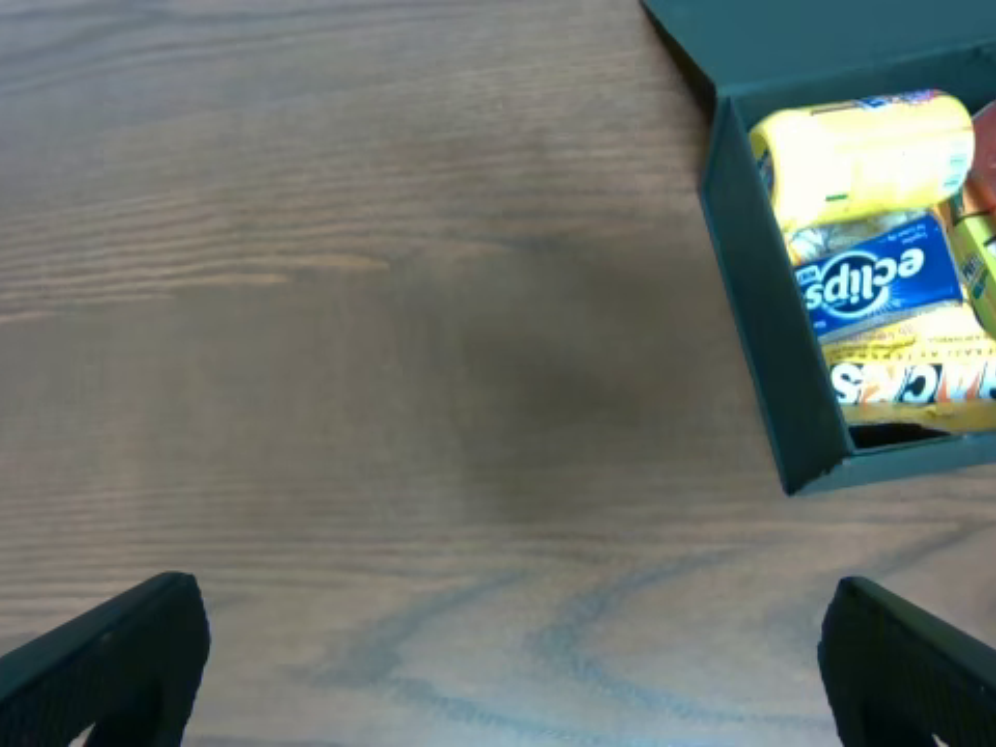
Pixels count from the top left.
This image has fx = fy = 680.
left or right of the gripper, the lid?
right
Along the approach direction, how far is the blue Eclipse pack past the fingertips? Give it in cm.
23.0
How far apart sideways are the gripper tips and the blue Eclipse pack, and in what direction? Give it in cm.
right: 17.3
camera image wise should i go up or down to be aiming at the lid
up
how far do I still have to push forward to be even with the lid
Give it in cm.
31.7
